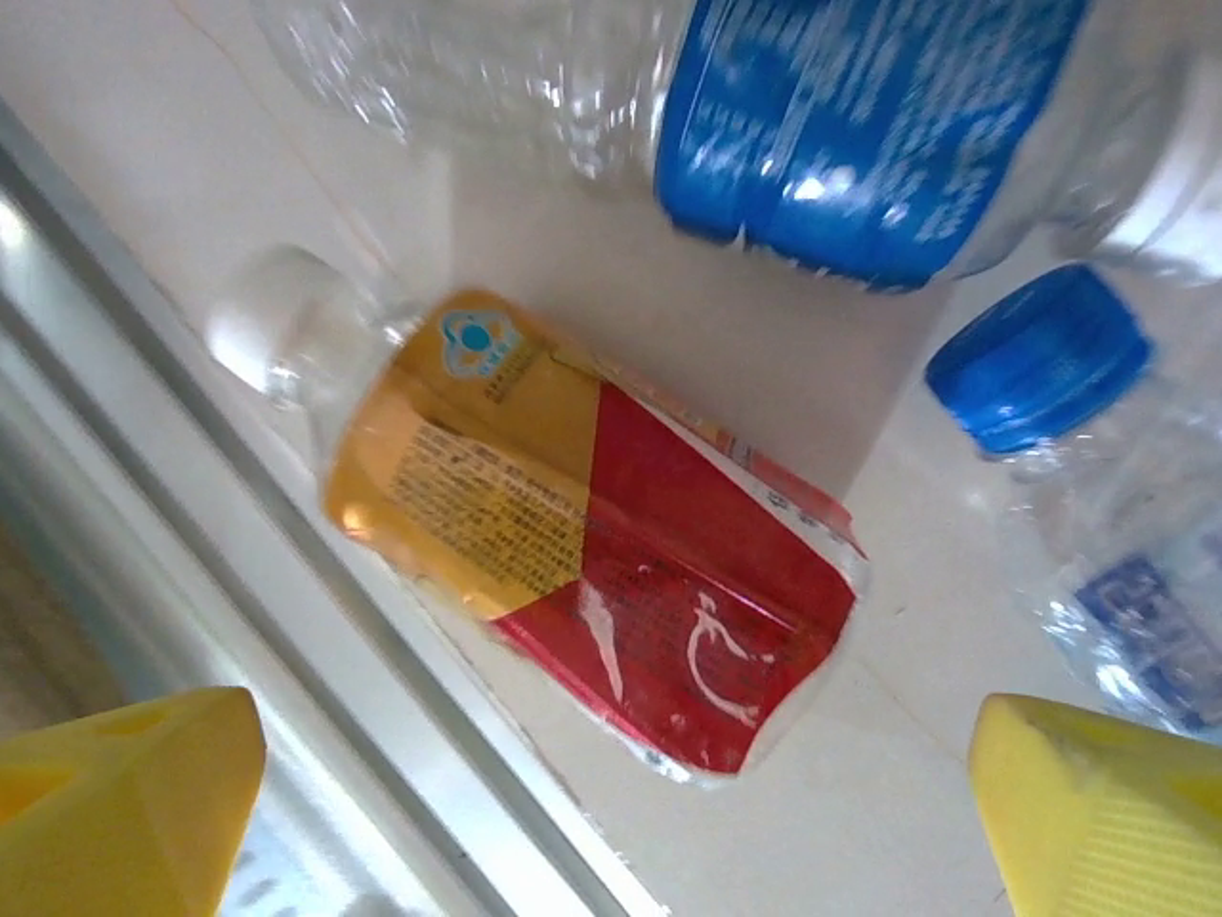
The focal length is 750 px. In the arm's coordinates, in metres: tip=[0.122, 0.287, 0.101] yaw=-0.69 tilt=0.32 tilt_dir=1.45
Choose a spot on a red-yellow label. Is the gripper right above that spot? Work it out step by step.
Red-yellow label: pixel (575, 535)
Going straight down, the gripper lands at: (650, 626)
Gap right in the picture ≈ -0.013 m
Gap up in the picture ≈ 0.015 m
Picture right, in the arm's axes = (cos(yaw), sin(yaw)) = (cos(-0.69), sin(-0.69)) = (0.771, -0.637)
Picture up, in the arm's axes = (-sin(yaw), cos(yaw)) = (0.637, 0.771)
Move = gap right × picture right + gap up × picture up = -0.013 × (0.771, -0.637) + 0.015 × (0.637, 0.771) = (0.000, 0.020) m
Target = tip + move = (0.122, 0.287) + (0.000, 0.020) = (0.122, 0.307) m
Length of the move = √(0.000² + 0.020²) = 0.02000 m
Lined up (within 0.02 m)? 0.02000 ≥ 0.02, so no
